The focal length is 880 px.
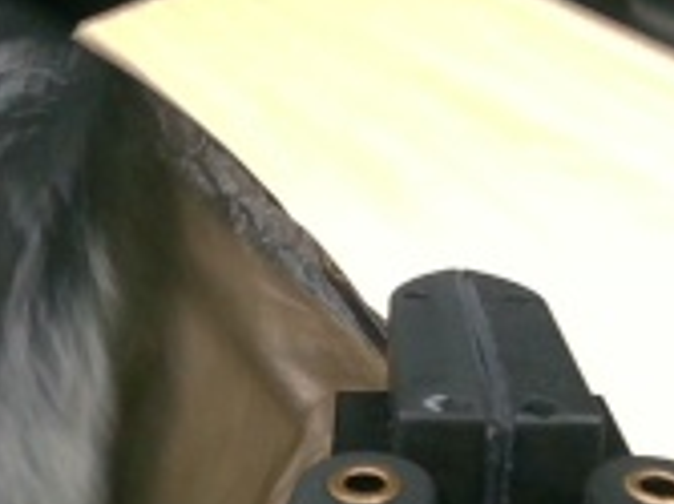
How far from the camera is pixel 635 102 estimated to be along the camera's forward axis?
453 millimetres

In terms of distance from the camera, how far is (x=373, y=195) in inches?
16.65

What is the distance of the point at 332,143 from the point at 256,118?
0.052m

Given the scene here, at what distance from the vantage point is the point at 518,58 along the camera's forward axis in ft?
1.632

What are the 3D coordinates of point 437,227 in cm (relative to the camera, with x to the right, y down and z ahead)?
(4.7, -1.1, 40.1)

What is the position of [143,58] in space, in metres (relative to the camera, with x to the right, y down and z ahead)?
(-0.119, -0.120, 0.551)

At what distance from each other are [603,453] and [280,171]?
14.87 inches

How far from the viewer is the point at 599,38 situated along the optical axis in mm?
504

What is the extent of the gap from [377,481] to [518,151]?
1.242 feet

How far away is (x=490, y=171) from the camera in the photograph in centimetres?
42.5

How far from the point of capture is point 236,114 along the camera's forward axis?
49.2cm

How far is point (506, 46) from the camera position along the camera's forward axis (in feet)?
1.670

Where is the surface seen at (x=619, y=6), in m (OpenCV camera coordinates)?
(0.518, -0.449, 1.595)

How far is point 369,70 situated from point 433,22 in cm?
6.4

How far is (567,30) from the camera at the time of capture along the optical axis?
513mm

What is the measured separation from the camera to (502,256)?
0.382m
